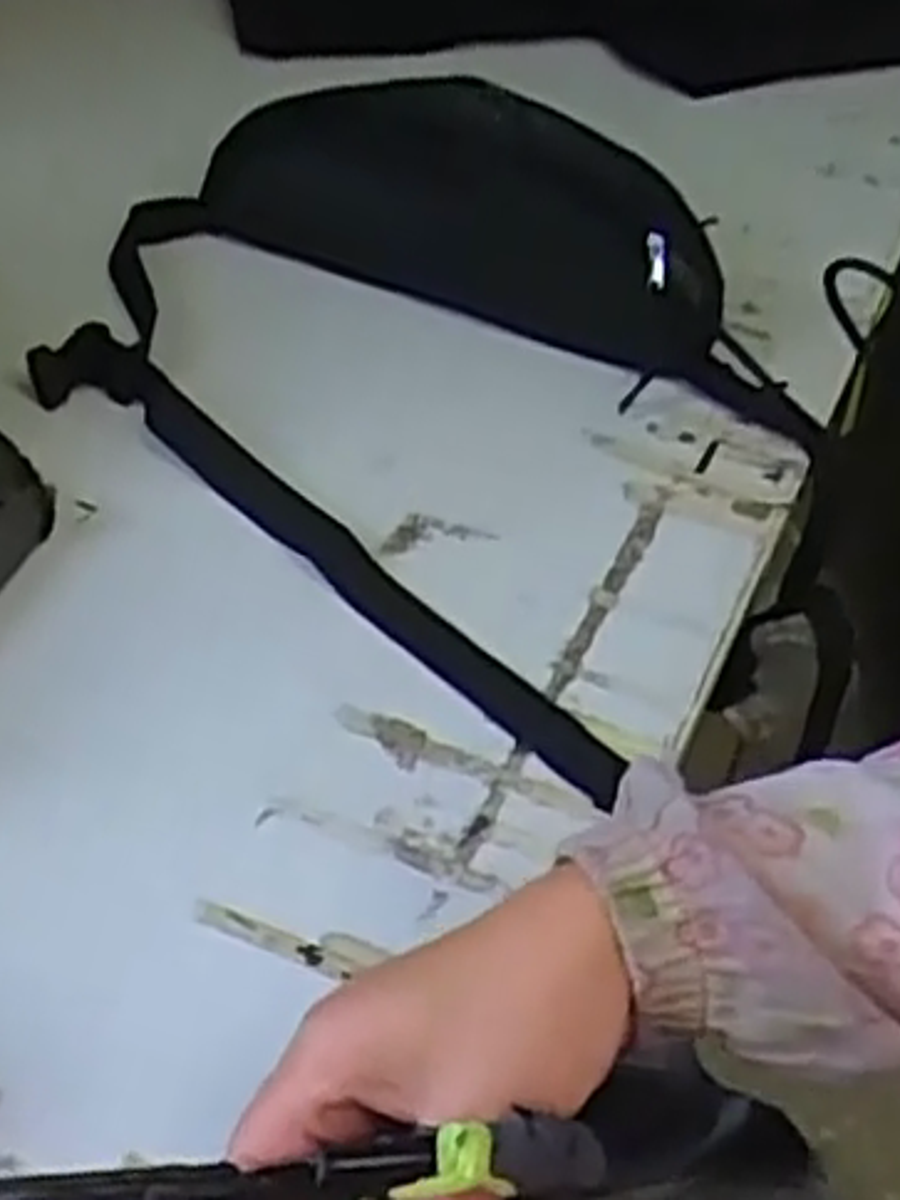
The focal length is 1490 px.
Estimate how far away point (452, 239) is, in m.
0.674
